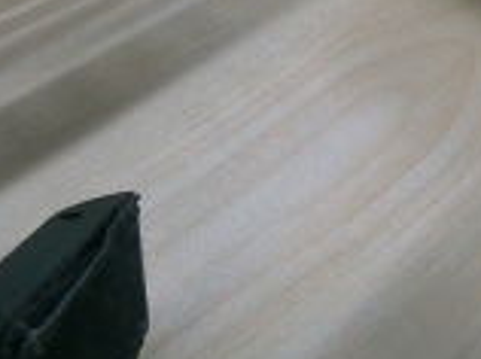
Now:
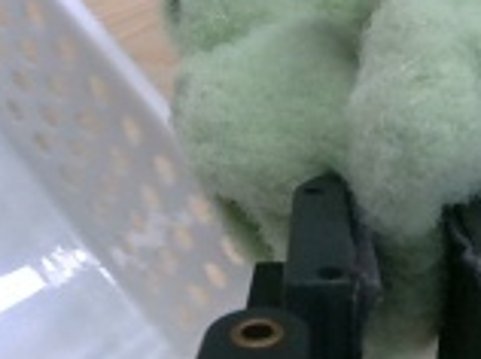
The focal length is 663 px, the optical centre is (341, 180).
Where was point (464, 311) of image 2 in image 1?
on the gripper
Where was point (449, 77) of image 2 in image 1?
out of view
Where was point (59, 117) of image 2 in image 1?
out of view
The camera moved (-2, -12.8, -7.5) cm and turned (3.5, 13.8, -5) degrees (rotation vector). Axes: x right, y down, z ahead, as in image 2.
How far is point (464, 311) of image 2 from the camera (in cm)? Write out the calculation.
In image 1: it moves with the camera, so can't triangulate
Depth ≈ 8.0 cm
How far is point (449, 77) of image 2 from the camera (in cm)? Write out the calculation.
In image 1: out of view, so can't triangulate
Depth ≈ 7.9 cm
